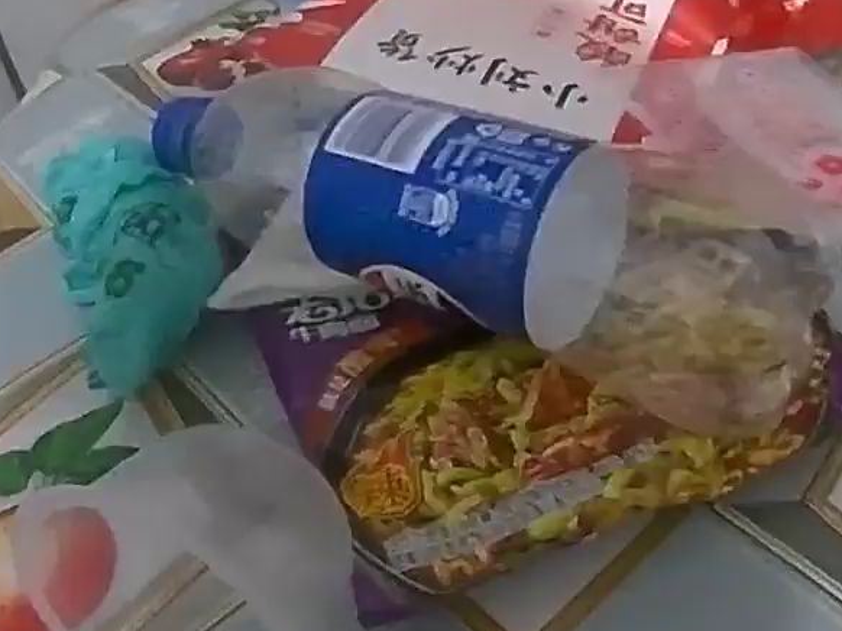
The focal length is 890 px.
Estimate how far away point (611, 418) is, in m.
0.253
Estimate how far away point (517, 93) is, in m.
0.315
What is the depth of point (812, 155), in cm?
28.0
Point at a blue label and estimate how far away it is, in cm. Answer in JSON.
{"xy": [423, 198], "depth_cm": 23.4}
